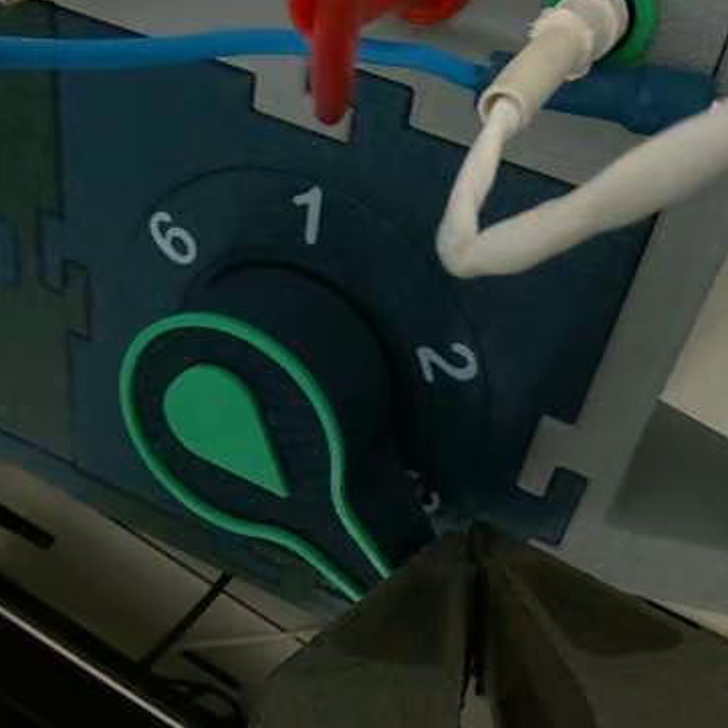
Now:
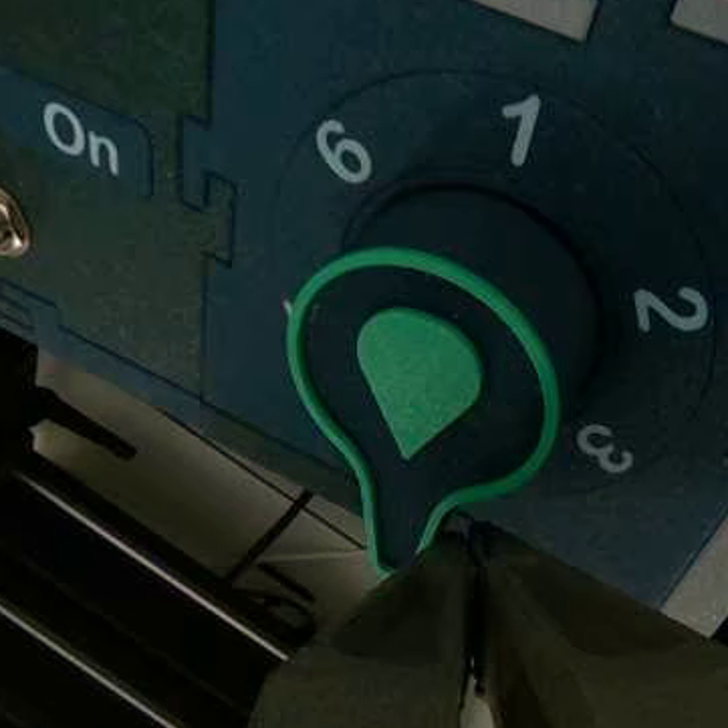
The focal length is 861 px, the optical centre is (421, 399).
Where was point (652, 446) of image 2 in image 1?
[453, 486]
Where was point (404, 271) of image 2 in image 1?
[204, 330]
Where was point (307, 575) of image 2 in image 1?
[230, 661]
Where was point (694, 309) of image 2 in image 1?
[466, 361]
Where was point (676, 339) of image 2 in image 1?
[456, 388]
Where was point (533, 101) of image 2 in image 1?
[316, 191]
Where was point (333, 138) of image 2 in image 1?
[164, 226]
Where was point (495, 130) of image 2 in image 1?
[289, 215]
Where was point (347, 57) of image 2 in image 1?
[167, 158]
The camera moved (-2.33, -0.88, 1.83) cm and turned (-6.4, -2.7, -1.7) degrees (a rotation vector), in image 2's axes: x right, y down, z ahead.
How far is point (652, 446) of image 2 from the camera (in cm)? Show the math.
In image 1: (453, 486)
Lens distortion: small
Without the rotation = (453, 486) rotated by (6.4, 2.7, 1.7) degrees = (492, 391)
Shift in x = 492 − 652 = -160 px
Pixels from centre = 492 − 421 = 71 px
Depth = (focal length × move right − pixels from centre × move ahead) / shift = (861 × (-2.33) − 71 × 1.83) / (-160) = (-2006.13 − 129.93) / (-160) = -2136.06 / (-160) = 13.4 cm
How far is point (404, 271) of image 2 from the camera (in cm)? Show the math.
In image 1: (204, 330)
Lens distortion: small
Without the rotation = (204, 330) rotated by (6.4, 2.7, 1.7) degrees = (247, 227)
Shift in x = 247 − 404 = -157 px
Pixels from centre = 247 − 421 = -174 px
Depth = (focal length × move right − pixels from centre × move ahead) / shift = (861 × (-2.33) − (-174) × 1.83) / (-157) = (-2006.13 − (-318.42)) / (-157) = -1687.71 / (-157) = 10.7 cm
